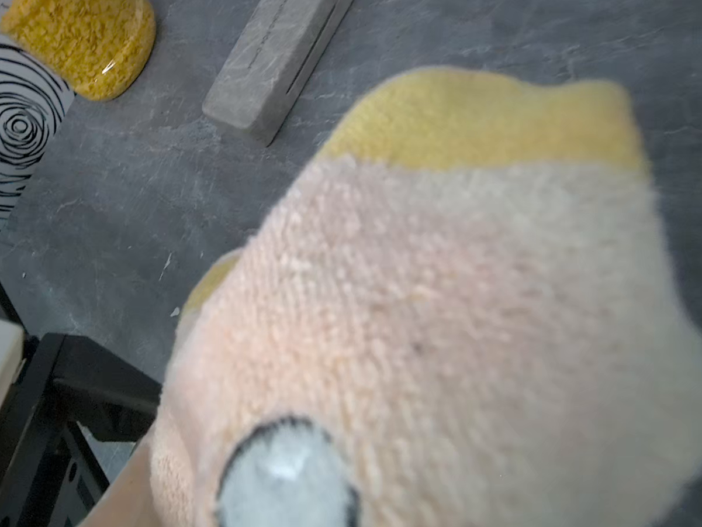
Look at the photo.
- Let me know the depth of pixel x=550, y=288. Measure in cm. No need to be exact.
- about 6 centimeters
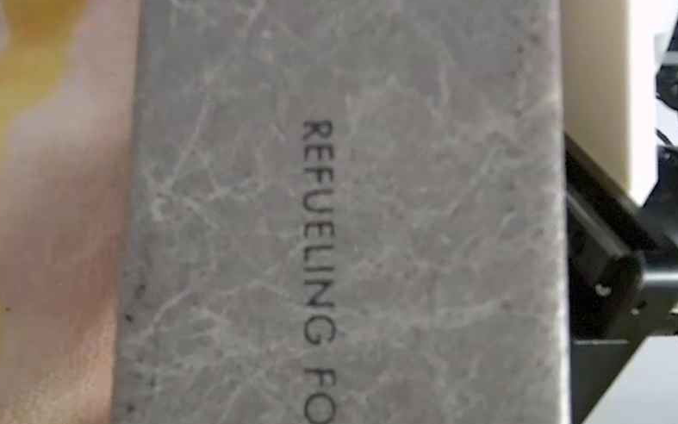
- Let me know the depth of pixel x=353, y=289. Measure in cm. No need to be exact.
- about 7 centimeters
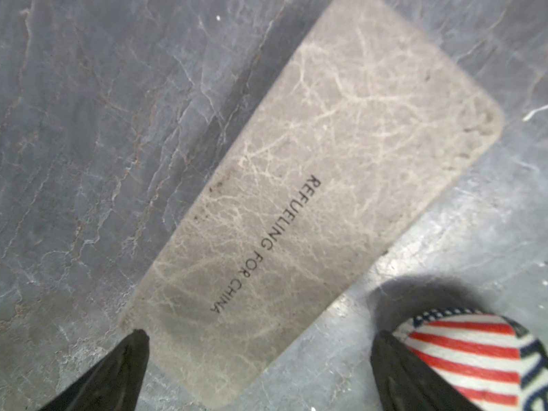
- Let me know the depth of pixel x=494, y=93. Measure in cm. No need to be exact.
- about 10 centimeters
